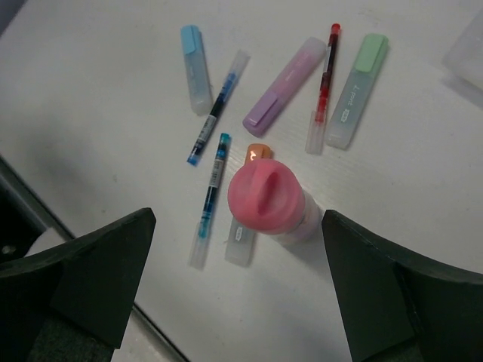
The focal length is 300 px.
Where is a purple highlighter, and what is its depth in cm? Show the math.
Position in the image: (309, 56)
Opposite edges: (250, 131), (321, 40)
Apparent span = √((321 - 250)² + (131 - 40)²) = 115 px
Real span ≈ 12.1 cm
Distance from the camera = focal length · real span / apparent span = 300 · 12.1 / 115 = 31.6 cm
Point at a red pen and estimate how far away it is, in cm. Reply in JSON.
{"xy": [314, 143], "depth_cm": 28.7}
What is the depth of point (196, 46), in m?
0.348
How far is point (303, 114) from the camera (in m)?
0.299
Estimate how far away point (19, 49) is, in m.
0.479
